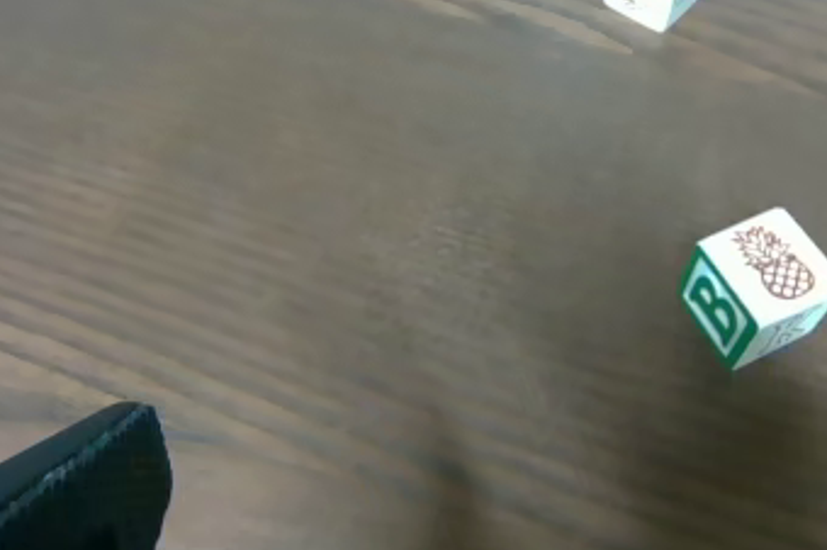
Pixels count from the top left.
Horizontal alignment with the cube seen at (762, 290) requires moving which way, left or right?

right

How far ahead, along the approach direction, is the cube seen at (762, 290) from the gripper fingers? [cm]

10.4

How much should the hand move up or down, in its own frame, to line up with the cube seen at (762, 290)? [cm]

down: 4.9

